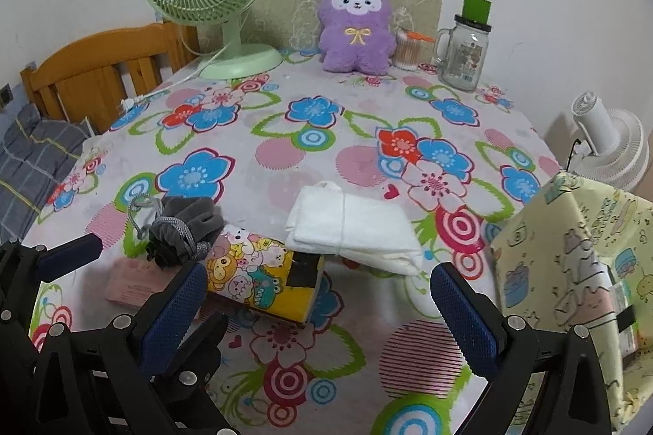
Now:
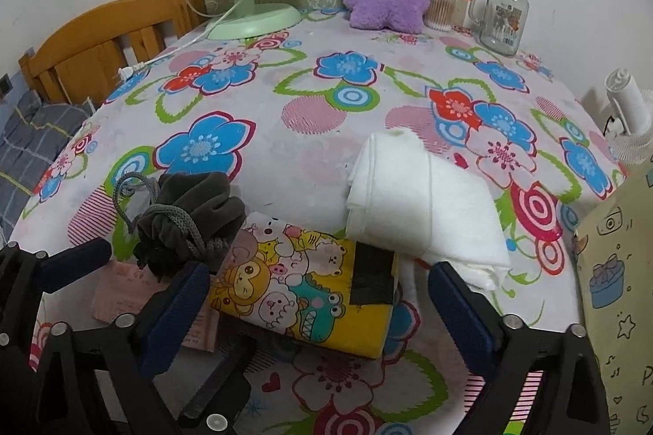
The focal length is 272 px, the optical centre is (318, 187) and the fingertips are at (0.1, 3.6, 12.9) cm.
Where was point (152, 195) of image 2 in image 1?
[158, 211]
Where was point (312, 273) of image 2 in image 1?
[264, 265]
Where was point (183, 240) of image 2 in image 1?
[181, 240]
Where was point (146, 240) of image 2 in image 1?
[155, 240]
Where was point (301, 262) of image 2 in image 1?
[258, 258]
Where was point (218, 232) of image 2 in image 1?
[205, 237]
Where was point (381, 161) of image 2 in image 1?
[309, 201]
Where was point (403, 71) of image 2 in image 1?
[360, 114]
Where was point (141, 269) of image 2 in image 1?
[149, 262]
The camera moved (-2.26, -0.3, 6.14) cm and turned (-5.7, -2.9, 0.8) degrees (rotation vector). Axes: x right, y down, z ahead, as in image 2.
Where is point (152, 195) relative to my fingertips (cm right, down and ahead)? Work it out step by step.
In image 1: (158, 211)
Lens distortion: too large to triangulate
Depth ≈ 13.4 cm
Right of the camera ≈ -9.5 cm
Down from the camera ≈ 0.4 cm
From the fingertips = (right, down, depth) - fingertips = (-9.5, 0.4, 13.4) - (0.1, 3.6, 12.9) = (-9.6, -3.2, 0.5) cm
Is that point where the fingertips would close? no
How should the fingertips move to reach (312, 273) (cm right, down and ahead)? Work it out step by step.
In image 1: (264, 265)
Lens distortion: small
With the camera's turn undone = (264, 265) rotated by (5.7, 2.9, -0.8) degrees = (280, 237)
Shift in y = 237 - 273 = -36 px
Pixels from centre = 237 - 187 = 50 px
Depth = (focal length * move down - pixels from centre * move ahead) / shift = (272 * (-0.3) - 50 * 6.14) / (-36) = (-81.6 - 307) / (-36) = -388.6 / (-36) = 10.8 cm
Right of the camera = (x - centre x) * depth / focal length = (312 - 318) * 10.8 / 272 = -0.2 cm
Down from the camera = (y - centre y) * depth / focal length = (273 - 187) * 10.8 / 272 = 3.4 cm
From the fingertips = (right, down, depth) - fingertips = (-0.2, 3.4, 10.8) - (0.1, 3.6, 12.9) = (-0.3, -0.2, -2.1) cm
Is that point where the fingertips would close? yes
